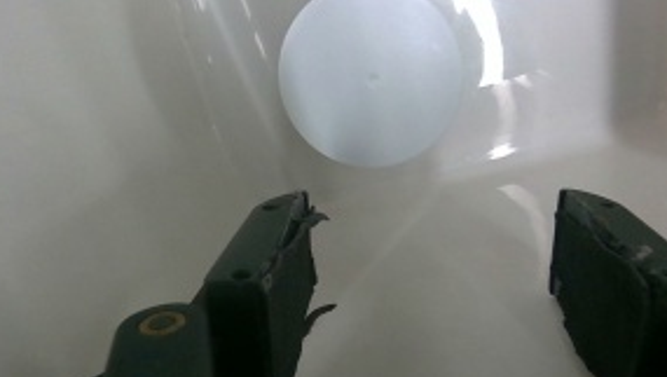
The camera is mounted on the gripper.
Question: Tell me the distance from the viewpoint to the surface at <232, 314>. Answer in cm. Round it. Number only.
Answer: 7

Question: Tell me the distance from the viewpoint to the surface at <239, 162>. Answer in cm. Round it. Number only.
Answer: 18

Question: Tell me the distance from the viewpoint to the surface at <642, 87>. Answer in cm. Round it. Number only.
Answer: 16

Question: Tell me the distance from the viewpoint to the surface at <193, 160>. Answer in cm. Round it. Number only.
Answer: 17

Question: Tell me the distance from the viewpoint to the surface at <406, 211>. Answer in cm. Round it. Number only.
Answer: 17

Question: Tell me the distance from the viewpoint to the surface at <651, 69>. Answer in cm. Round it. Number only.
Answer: 16

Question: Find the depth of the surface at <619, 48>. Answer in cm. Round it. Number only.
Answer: 16

